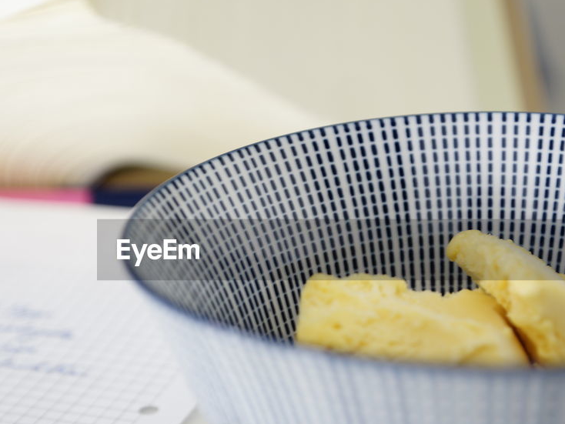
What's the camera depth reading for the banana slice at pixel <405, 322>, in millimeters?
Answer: 199
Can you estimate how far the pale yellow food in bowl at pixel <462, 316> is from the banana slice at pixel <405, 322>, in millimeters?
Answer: 12
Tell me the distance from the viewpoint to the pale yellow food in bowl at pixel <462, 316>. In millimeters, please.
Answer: 202
